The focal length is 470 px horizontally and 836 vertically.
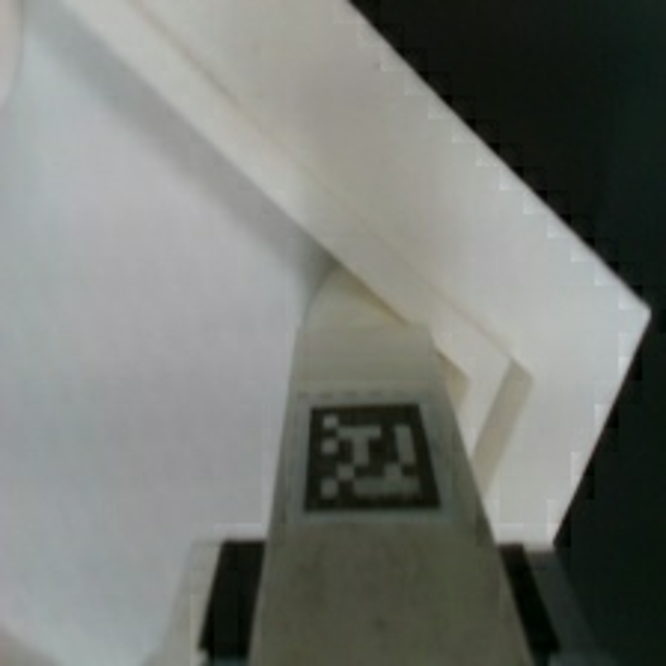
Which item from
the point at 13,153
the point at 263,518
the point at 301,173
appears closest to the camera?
the point at 301,173

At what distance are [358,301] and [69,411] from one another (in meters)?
0.09

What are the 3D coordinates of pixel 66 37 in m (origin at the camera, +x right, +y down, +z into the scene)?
(-0.069, -0.042, 0.120)

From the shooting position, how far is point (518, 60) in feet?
0.40

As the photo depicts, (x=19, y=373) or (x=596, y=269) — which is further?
(x=19, y=373)

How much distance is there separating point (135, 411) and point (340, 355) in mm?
79

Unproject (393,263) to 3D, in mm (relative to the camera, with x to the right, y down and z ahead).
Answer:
(13, -8, 106)

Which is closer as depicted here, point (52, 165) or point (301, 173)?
point (301, 173)

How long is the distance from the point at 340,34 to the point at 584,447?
0.08 metres

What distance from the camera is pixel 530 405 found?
0.376 ft

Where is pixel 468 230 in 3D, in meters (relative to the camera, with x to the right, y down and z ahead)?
(0.029, -0.012, 0.105)

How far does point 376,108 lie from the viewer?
9.9cm

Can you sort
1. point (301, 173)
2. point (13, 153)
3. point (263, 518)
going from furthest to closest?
point (263, 518) > point (13, 153) > point (301, 173)

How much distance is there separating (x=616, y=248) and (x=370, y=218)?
78 mm

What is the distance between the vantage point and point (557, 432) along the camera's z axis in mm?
116

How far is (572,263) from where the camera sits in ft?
0.35

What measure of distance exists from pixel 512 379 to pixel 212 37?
0.265 ft

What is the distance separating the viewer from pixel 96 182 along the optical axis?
128 millimetres

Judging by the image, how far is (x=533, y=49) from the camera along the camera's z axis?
0.402ft

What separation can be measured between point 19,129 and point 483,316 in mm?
123

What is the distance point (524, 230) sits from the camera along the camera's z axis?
105 millimetres

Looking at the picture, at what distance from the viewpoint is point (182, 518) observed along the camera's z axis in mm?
150

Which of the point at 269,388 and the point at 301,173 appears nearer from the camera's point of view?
the point at 301,173
